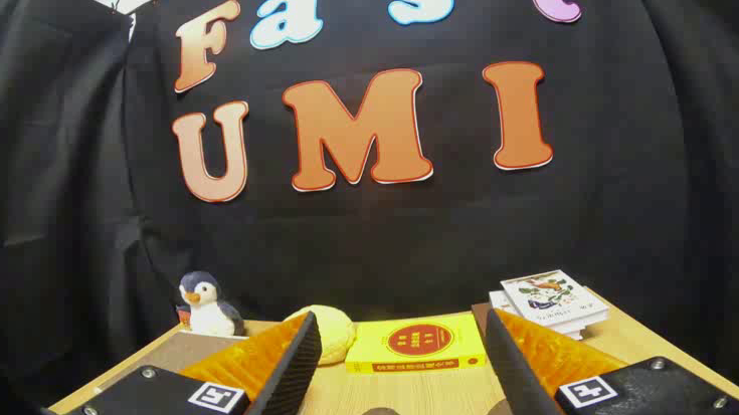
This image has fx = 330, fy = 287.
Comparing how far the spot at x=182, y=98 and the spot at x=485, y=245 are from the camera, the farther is the spot at x=182, y=98.
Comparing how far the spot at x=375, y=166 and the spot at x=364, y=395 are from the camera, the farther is the spot at x=375, y=166.
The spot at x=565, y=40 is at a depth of 67.1 cm.
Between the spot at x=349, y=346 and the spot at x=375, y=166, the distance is 47.5 cm.
